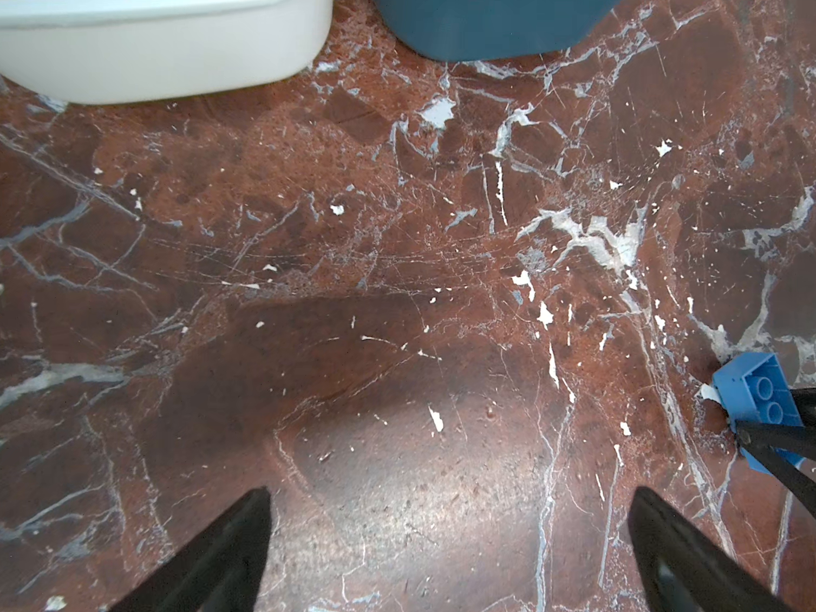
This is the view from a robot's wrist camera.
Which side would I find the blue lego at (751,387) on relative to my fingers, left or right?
That's right.
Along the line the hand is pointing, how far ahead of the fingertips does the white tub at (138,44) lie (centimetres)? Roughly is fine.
Looks like 9 cm.
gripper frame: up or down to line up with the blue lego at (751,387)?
Move down.
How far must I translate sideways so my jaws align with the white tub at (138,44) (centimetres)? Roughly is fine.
It's 11 cm to the left.
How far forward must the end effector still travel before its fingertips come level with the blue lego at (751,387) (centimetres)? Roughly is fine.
11 cm more.
